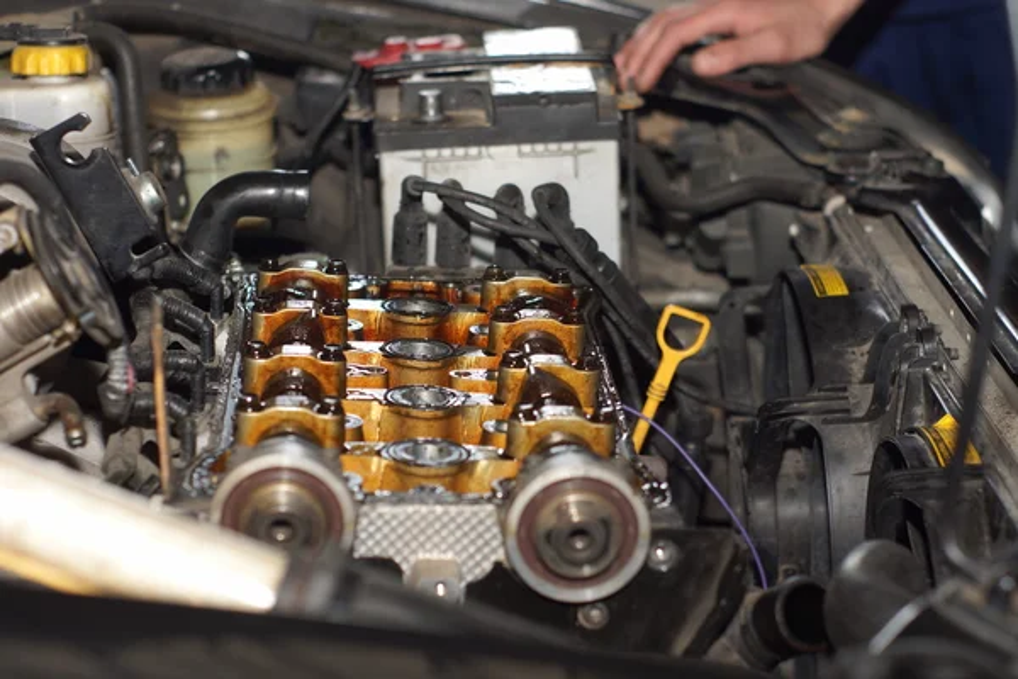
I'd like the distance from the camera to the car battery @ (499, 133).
Estimated at 179.9 cm.

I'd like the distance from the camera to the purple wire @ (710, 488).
Estimated at 154.7 cm.

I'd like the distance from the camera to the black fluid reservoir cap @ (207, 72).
Estimated at 188.5 cm.

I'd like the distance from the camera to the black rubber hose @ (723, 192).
Estimated at 196.0 cm.

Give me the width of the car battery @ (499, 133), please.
Just about 20.9 cm.

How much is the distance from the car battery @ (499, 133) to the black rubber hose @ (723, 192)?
Around 26.7 cm, point to point.

